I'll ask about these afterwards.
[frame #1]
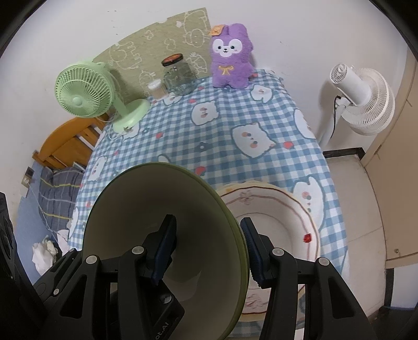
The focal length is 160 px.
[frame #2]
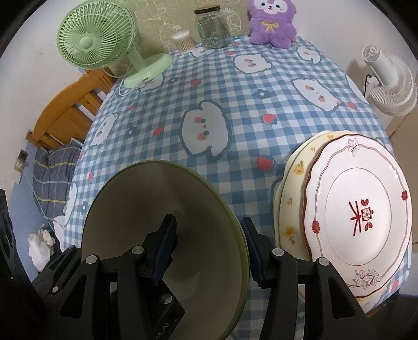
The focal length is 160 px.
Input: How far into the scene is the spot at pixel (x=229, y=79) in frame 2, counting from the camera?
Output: Roughly 0.279 m.
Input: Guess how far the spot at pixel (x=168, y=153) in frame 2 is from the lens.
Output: Roughly 0.242 m.
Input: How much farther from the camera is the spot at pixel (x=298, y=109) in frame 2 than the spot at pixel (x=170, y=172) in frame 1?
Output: 0.116 m.
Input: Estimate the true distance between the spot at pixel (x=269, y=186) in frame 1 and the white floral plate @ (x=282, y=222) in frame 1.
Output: Roughly 0.056 m.
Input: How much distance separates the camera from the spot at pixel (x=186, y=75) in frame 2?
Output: Roughly 0.323 m.
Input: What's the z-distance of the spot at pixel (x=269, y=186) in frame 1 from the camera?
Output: Roughly 0.218 m.
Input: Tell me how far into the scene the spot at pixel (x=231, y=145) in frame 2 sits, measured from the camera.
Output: Roughly 0.219 m.
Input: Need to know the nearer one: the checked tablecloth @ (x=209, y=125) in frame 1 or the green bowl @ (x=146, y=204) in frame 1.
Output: The green bowl.
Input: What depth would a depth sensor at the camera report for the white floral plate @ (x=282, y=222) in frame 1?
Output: Roughly 0.207 m.
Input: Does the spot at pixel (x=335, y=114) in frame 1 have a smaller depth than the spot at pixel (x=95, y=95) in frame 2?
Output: Yes.
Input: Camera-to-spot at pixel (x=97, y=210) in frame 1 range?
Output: Roughly 0.108 m.
